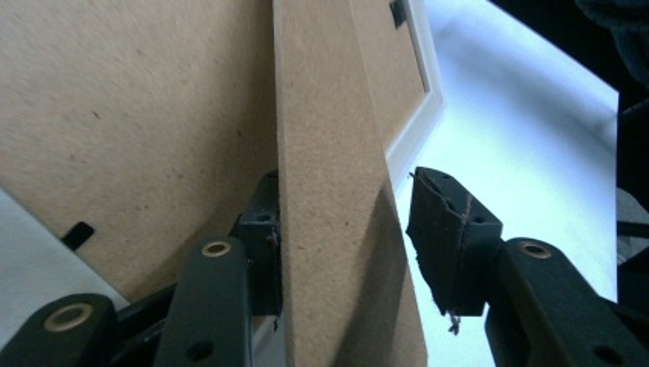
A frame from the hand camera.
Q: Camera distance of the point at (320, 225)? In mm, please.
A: Maybe 78 millimetres.
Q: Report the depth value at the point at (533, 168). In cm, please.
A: Roughly 26.8 centimetres from the viewpoint.
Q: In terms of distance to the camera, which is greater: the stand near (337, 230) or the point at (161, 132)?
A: It's the point at (161, 132).
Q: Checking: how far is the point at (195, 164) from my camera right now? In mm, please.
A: About 122 millimetres.
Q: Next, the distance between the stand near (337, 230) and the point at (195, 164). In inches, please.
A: The distance is about 2.7 inches.
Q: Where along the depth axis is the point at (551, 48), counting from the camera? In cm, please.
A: Approximately 40.5 centimetres.
